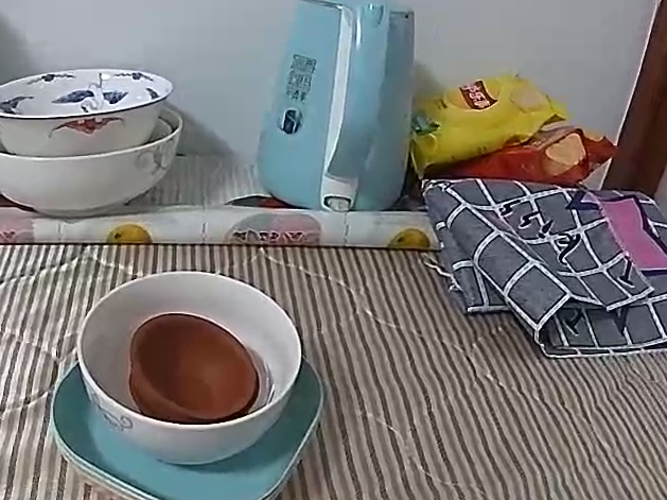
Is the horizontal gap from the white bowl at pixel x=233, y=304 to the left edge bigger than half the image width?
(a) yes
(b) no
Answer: b
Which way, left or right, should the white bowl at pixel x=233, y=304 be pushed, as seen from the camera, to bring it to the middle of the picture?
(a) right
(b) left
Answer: a
